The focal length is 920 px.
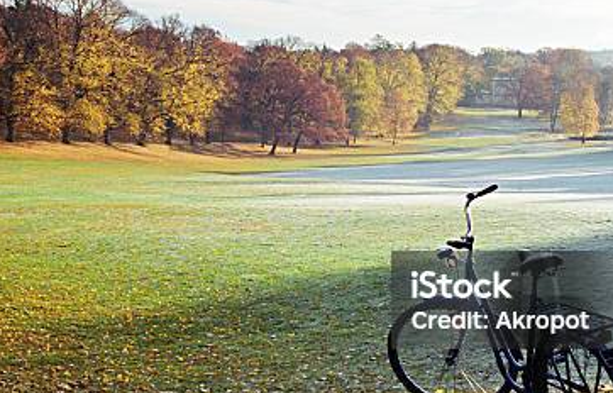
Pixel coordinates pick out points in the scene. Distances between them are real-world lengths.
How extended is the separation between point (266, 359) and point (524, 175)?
4640 cm

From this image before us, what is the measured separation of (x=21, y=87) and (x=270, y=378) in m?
63.3

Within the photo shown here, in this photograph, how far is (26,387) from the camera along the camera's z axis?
35.8ft

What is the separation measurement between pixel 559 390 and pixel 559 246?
12133mm

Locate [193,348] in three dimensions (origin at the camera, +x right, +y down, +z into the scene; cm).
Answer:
(-153, 206, 1252)

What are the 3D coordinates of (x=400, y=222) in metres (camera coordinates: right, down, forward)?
(2.39, 0.67, 23.40)

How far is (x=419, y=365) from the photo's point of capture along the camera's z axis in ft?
25.4

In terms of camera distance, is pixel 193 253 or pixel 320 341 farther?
pixel 193 253

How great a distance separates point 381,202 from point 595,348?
24.3 meters

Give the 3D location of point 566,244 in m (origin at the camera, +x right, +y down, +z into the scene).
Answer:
(5.11, 0.95, 18.15)

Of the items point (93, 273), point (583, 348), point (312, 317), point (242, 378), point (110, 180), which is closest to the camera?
point (583, 348)

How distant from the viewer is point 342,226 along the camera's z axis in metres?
22.9

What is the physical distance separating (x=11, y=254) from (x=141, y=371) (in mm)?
8446

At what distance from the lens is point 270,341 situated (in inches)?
498

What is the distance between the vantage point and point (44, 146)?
70039mm

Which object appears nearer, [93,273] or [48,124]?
[93,273]

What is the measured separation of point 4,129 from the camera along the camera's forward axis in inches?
2849

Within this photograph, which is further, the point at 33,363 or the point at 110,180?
the point at 110,180

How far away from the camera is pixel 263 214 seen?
85.5 feet

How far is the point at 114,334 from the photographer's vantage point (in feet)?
43.2

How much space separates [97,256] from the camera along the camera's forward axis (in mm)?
18675

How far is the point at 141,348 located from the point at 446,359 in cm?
608

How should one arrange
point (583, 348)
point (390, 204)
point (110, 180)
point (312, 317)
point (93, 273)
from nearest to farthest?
point (583, 348), point (312, 317), point (93, 273), point (390, 204), point (110, 180)
